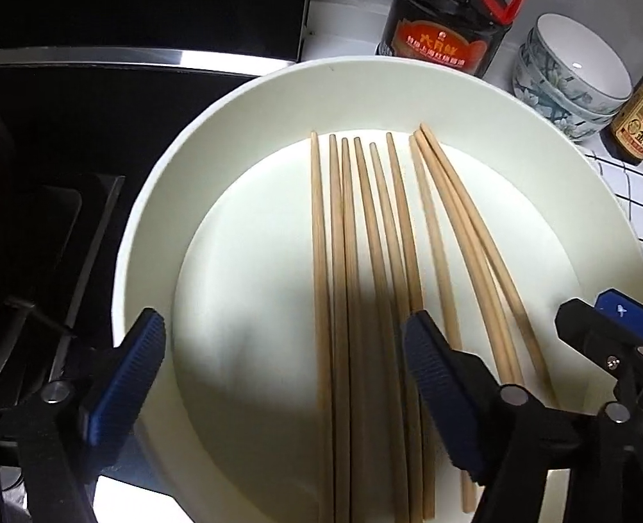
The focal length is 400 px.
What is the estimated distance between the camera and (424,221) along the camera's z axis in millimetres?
239

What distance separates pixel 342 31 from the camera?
1.137 ft

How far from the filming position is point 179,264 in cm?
19.8

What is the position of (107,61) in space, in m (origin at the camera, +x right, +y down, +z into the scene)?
(-0.200, -0.184, 0.294)

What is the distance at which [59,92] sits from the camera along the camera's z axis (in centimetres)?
27.2

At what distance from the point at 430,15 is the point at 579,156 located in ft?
0.48

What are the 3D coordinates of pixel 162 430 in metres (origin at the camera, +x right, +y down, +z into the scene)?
(-0.058, 0.066, 0.131)

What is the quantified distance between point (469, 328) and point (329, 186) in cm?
11.9

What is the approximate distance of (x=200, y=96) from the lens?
0.954 ft

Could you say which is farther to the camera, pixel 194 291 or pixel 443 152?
pixel 443 152

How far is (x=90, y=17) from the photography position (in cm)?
25.9

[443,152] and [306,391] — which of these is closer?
[306,391]

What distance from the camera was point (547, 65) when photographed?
27.0 centimetres

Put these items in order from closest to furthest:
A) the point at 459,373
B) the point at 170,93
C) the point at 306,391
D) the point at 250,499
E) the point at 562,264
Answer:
the point at 459,373 → the point at 250,499 → the point at 306,391 → the point at 562,264 → the point at 170,93

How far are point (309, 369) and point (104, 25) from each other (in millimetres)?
333

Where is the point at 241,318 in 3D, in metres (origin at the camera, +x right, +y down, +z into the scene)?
(-0.040, 0.029, 0.195)

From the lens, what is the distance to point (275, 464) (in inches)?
6.56

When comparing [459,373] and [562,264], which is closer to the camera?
[459,373]

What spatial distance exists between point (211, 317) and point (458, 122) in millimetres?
205

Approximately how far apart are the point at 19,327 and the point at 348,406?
16.4cm

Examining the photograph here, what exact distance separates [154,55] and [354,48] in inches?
7.67

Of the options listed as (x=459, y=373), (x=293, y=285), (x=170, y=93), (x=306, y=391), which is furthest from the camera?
(x=170, y=93)

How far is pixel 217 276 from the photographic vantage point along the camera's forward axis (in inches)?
7.94
